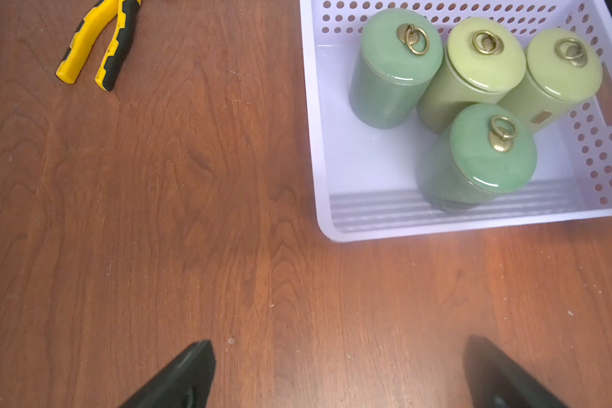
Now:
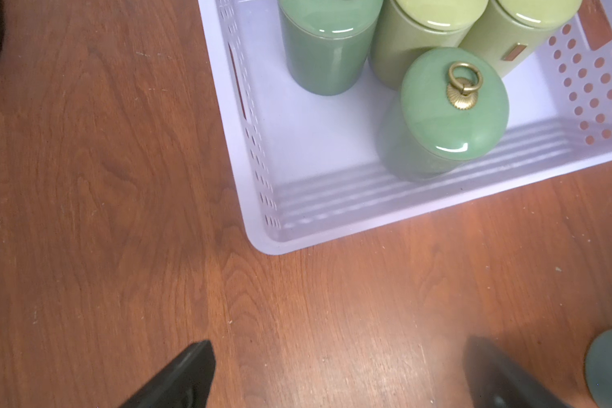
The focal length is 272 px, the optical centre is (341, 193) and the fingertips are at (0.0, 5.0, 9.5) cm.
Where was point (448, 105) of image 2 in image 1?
[489, 147]
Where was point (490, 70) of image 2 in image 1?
[523, 126]
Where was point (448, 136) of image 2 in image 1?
[486, 172]
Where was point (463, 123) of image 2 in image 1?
[499, 163]
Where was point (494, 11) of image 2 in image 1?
[528, 82]
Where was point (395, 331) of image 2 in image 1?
[417, 343]
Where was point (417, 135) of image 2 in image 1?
[461, 167]
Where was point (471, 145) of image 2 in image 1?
[504, 182]
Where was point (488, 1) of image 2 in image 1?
[524, 74]
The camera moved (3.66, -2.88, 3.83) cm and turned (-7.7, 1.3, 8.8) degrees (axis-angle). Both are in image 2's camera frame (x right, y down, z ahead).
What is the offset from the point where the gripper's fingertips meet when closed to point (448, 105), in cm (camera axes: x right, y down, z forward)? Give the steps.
Same point in image 1: (489, 147)
Lens distortion: small
Without the rotation = (489, 147) rotated by (7.7, -1.3, -8.8) degrees = (475, 87)
Shift in x = 475 - 448 = 27 px
Pixels from centre = 475 - 341 = 134 px
Depth = (focal length * move right - pixels from centre * move ahead) / shift = (272 * 3.66 - 134 * 3.83) / 27 = (995.52 - 513.22) / 27 = 482.3 / 27 = 17.9 cm
Right of the camera ≈ 7.1 cm
Down from the camera ≈ -5.4 cm
Offset = (right, down, depth) - fingertips = (7.1, -5.4, 17.9) - (0.0, 5.0, 9.5) = (7.1, -10.4, 8.4) cm
Would closing now pinch that exact spot? no
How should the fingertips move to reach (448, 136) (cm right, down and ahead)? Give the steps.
Same point in image 1: (486, 172)
Lens distortion: small
Without the rotation = (486, 172) rotated by (7.7, -1.3, -8.8) degrees = (474, 113)
Shift in x = 474 - 448 = 26 px
Pixels from centre = 474 - 341 = 133 px
Depth = (focal length * move right - pixels from centre * move ahead) / shift = (272 * 3.66 - 133 * 3.83) / 26 = (995.52 - 509.39) / 26 = 486.13 / 26 = 18.7 cm
Right of the camera ≈ 7.4 cm
Down from the camera ≈ -3.7 cm
Offset = (right, down, depth) - fingertips = (7.4, -3.7, 18.7) - (0.0, 5.0, 9.5) = (7.4, -8.7, 9.2) cm
Would closing now pinch that exact spot? no
